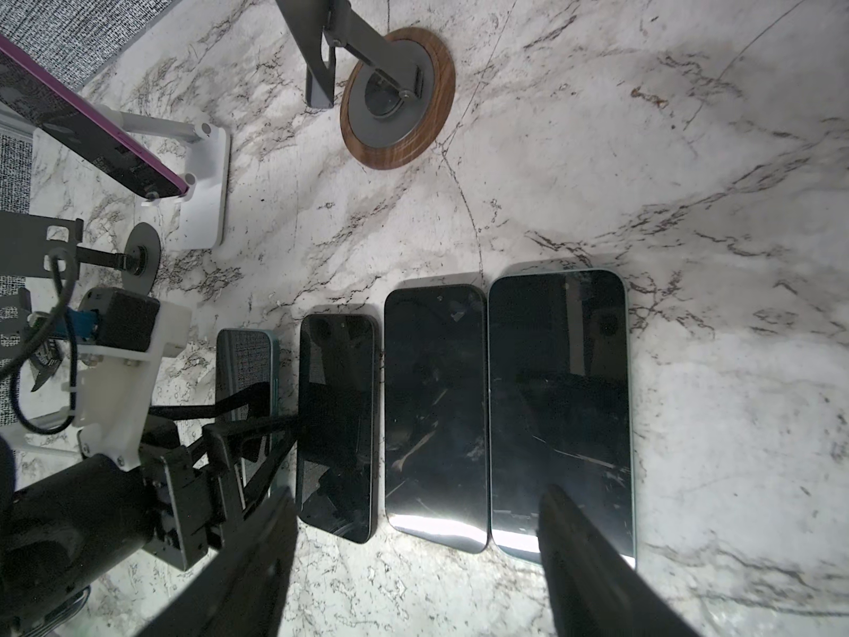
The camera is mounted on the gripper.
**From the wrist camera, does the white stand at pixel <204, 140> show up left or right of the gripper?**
Left for the white stand at pixel <204, 140>.

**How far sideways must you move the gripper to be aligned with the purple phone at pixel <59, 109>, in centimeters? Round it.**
Estimate: 25 centimeters to the left.

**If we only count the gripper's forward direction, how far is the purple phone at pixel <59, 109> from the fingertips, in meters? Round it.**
That'd be 0.22 meters.

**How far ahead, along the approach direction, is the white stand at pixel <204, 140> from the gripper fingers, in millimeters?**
Around 318 millimeters to go.

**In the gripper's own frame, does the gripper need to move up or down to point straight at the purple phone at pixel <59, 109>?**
You'd move up.

